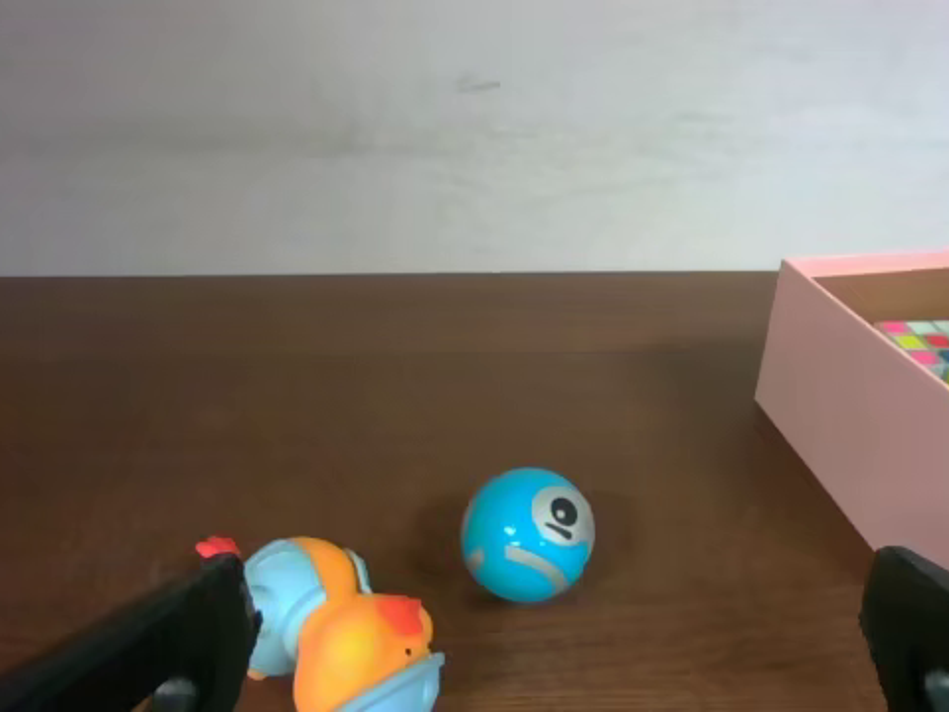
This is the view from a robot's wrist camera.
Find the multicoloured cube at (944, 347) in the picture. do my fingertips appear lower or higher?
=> lower
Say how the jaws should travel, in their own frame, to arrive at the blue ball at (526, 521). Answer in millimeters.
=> 15 mm left, 102 mm down, 134 mm forward
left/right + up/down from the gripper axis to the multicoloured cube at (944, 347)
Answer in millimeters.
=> 227 mm right, 90 mm down
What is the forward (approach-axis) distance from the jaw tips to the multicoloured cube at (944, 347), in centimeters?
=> about 27.5 cm
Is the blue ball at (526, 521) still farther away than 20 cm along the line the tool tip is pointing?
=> nope
